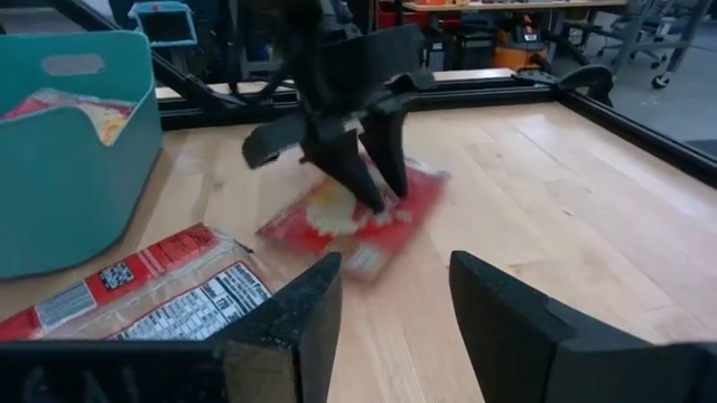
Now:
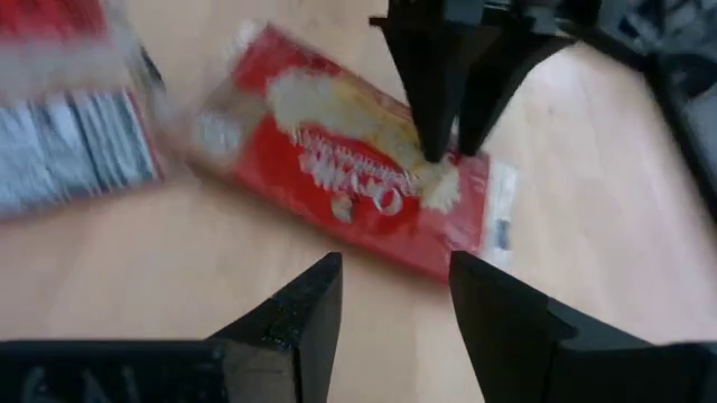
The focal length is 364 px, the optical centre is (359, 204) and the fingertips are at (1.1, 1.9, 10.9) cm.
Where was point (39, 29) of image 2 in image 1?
[190, 254]
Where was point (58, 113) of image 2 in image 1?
[214, 286]
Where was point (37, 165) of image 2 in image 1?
[214, 314]
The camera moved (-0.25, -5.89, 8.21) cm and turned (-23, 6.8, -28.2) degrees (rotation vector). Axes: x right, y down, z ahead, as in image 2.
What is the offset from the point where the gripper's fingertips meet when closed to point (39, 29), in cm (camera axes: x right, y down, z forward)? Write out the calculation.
Same point in image 1: (190, 254)
Lens distortion: small
Without the rotation = (190, 254) rotated by (23, -6.8, 28.2) degrees = (154, -3)
Shift in x = 154 − 39 = 115 px
Pixels from centre = 154 − 359 = -205 px
Depth = (focal length × move right − pixels from centre × move ahead) ÷ shift = (364 × (-0.25) − (-205) × 8.21) ÷ 115 = (-91 − (-1683.05)) ÷ 115 = 1592.05 ÷ 115 = 13.8 cm
Right of the camera ≈ -12.3 cm
Down from the camera ≈ -6.7 cm
From the fingertips = (right, down, depth) − fingertips = (-12.3, -6.7, 13.8) − (1.1, 1.9, 10.9) = (-13.4, -8.6, 2.9) cm
If I closed now, would that point be between the fingertips? no
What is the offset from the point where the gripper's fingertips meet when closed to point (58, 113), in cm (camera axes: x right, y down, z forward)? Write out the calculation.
Same point in image 1: (214, 286)
Lens distortion: small
Without the rotation = (214, 286) rotated by (23, -6.8, 28.2) degrees = (170, 46)
Shift in x = 170 − 58 = 112 px
Pixels from centre = 170 − 359 = -189 px
Depth = (focal length × move right − pixels from centre × move ahead) ÷ shift = (364 × (-0.25) − (-189) × 8.21) ÷ 112 = (-91 − (-1551.69)) ÷ 112 = 1460.69 ÷ 112 = 13.0 cm
Right of the camera ≈ -10.9 cm
Down from the camera ≈ -3.3 cm
From the fingertips = (right, down, depth) − fingertips = (-10.9, -3.3, 13.0) − (1.1, 1.9, 10.9) = (-12.0, -5.2, 2.1) cm
If I closed now, would that point be between the fingertips? no
